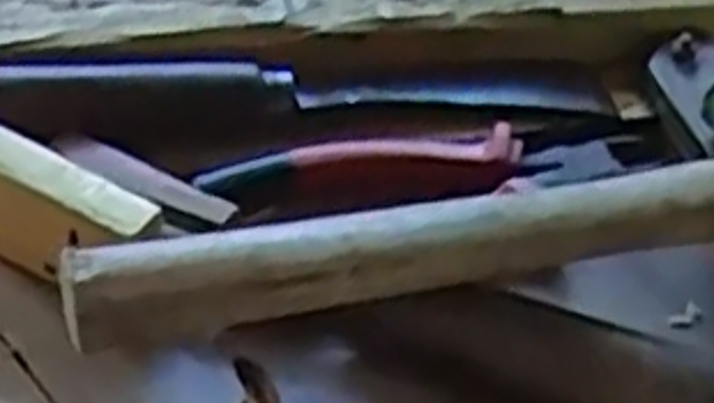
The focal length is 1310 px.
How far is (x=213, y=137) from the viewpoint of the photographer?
52.7cm

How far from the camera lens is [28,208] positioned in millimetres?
455

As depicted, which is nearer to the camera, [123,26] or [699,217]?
[699,217]

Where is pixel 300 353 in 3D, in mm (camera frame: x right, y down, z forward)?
(-20, 53, 457)

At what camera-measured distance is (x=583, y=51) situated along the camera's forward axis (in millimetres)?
577

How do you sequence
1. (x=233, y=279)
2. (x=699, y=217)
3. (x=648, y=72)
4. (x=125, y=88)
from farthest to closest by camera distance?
(x=648, y=72), (x=125, y=88), (x=699, y=217), (x=233, y=279)

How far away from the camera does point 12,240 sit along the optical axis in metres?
0.469

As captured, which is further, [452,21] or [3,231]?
[452,21]

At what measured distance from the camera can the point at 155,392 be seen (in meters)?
0.443

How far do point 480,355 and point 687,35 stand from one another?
206 millimetres

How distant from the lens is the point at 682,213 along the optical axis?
0.453 metres

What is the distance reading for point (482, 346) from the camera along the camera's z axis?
1.416ft

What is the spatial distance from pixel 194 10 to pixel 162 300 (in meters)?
0.186

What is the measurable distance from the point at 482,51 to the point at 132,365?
217 mm

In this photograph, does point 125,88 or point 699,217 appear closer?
point 699,217

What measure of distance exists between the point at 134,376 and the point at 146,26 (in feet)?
0.537

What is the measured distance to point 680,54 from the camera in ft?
1.857

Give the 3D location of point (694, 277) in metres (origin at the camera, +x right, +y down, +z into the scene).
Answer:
(0.127, 0.028, 0.499)

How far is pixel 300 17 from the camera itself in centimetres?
55.2

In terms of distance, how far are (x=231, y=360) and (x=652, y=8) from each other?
252 millimetres

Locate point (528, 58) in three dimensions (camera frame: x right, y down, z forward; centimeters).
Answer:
(7.5, -6.3, 57.6)

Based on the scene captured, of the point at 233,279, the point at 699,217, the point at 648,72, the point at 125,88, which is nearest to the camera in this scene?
the point at 233,279

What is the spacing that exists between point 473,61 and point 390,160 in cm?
8.2
